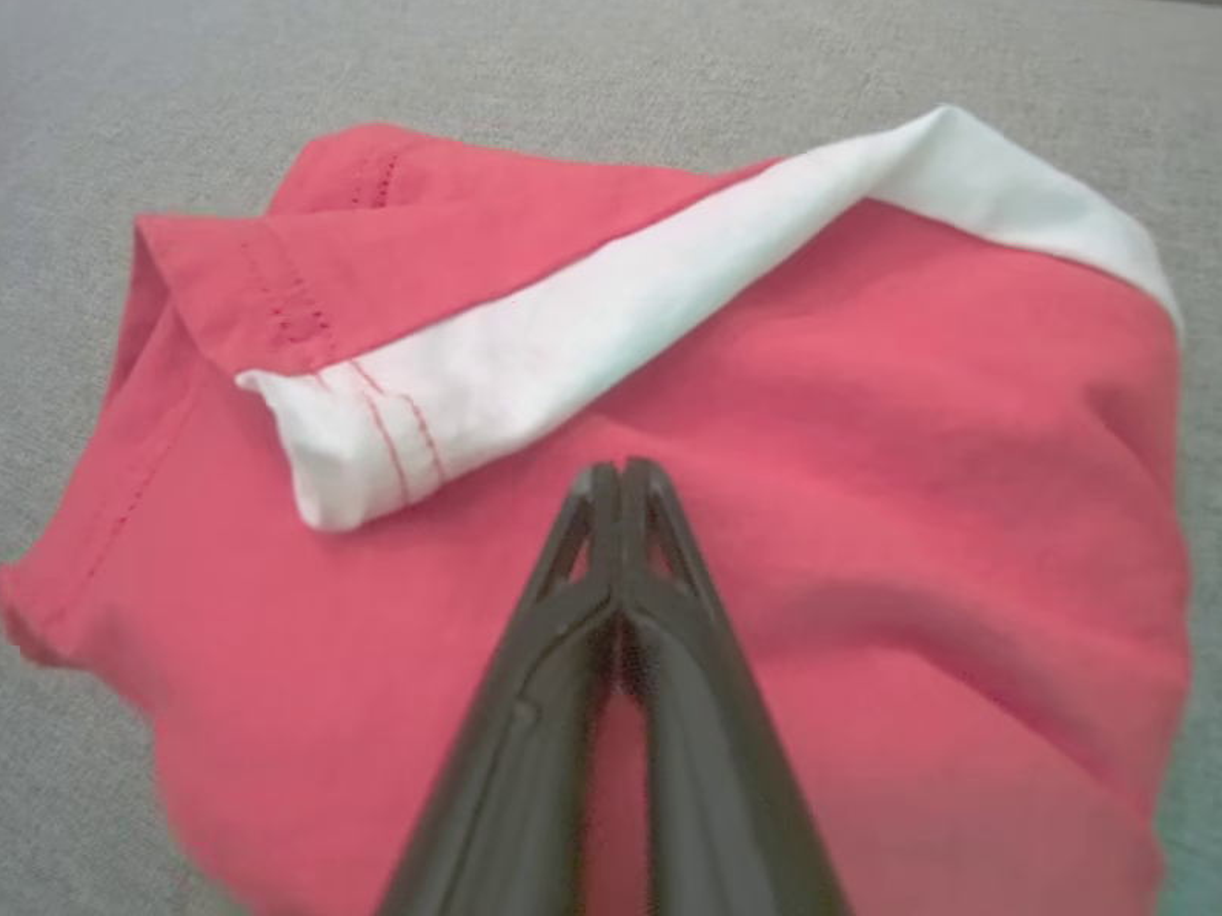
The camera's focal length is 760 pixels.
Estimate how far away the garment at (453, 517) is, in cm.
11.3
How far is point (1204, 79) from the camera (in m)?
0.204
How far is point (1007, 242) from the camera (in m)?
0.130
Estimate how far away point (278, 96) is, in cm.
27.0
